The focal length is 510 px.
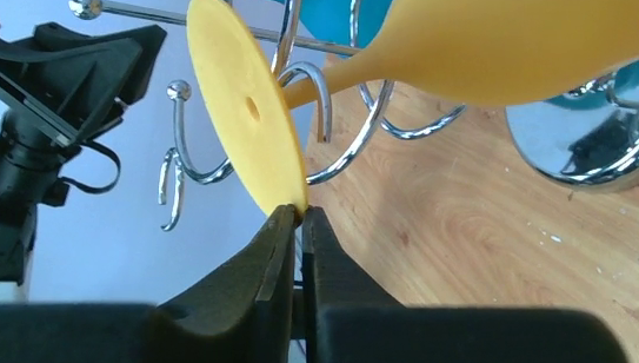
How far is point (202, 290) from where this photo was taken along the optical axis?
0.281 ft

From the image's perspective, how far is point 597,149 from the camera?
0.297m

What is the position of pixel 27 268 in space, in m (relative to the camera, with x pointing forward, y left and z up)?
(0.479, 0.274, -0.081)

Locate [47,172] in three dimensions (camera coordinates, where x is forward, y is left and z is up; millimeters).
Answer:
(438, 236, 8)

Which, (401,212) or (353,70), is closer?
(353,70)

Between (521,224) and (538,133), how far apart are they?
7.6cm

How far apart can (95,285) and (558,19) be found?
2.917 ft

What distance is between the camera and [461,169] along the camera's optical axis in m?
0.452

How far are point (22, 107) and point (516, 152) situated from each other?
0.380 meters

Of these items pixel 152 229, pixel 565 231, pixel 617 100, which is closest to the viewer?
pixel 617 100

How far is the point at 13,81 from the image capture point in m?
0.368

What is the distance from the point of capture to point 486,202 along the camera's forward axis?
41.8 cm

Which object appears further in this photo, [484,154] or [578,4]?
[484,154]

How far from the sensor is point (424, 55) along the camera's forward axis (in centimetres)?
16.2

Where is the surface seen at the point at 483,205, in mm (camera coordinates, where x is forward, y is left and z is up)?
(422, -136, -20)

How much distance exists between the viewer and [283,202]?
0.491ft

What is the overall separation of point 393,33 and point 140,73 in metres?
0.292

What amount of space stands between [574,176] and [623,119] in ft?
0.150

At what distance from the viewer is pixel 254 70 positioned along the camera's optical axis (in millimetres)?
136

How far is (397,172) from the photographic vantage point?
0.558 meters

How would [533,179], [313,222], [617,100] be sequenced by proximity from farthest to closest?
[533,179] → [617,100] → [313,222]

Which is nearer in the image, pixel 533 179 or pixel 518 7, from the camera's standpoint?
pixel 518 7

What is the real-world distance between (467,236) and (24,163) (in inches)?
14.93
